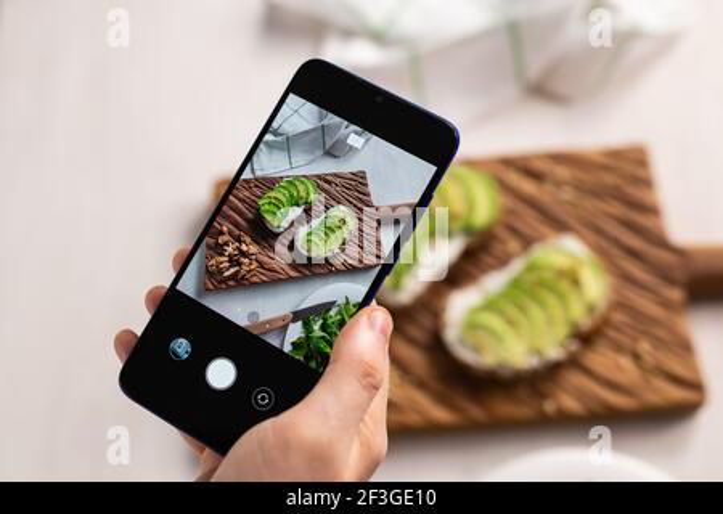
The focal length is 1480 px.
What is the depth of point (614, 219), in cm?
97.7
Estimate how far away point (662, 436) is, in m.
0.945
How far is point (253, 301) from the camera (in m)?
0.681
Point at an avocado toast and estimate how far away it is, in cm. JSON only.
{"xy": [527, 309], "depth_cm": 92.9}
